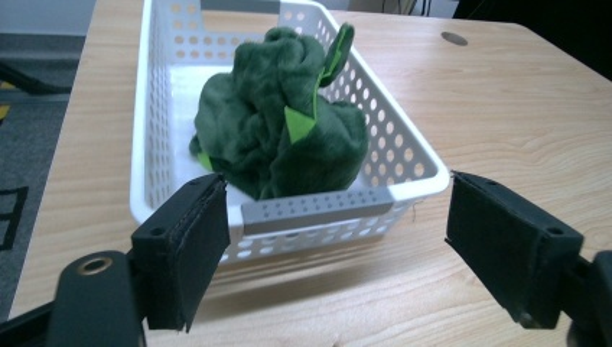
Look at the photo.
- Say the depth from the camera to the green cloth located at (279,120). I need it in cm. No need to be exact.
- 18 centimetres.
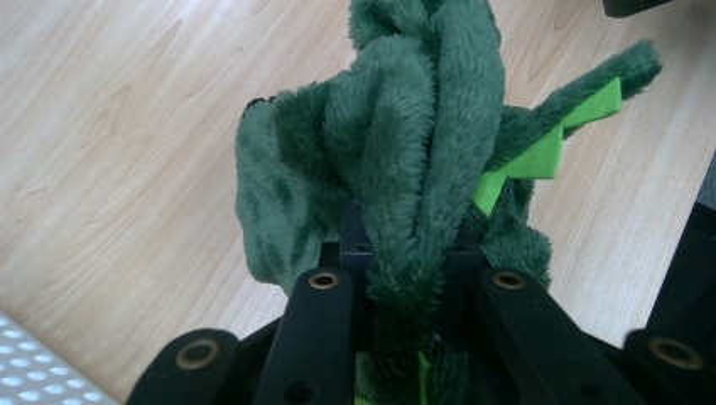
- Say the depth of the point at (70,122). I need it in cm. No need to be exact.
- 28 centimetres.
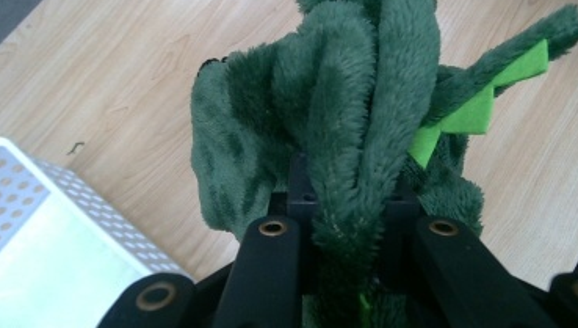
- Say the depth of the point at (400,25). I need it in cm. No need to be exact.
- 8 centimetres.
